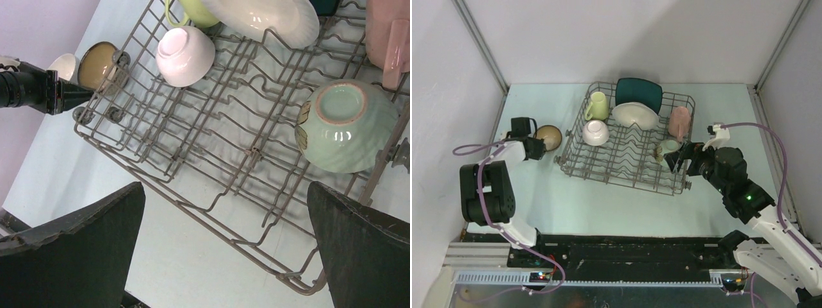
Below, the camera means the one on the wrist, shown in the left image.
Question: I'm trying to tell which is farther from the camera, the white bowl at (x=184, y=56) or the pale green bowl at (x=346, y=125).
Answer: white bowl

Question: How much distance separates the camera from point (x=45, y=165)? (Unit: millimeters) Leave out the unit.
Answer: 666

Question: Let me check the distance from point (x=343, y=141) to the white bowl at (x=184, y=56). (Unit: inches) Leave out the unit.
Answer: 11.6

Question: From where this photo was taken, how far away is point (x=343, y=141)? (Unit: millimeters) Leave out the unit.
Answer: 282

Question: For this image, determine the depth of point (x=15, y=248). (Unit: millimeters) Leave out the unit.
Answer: 68

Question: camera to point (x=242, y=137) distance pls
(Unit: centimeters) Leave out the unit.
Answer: 41.5

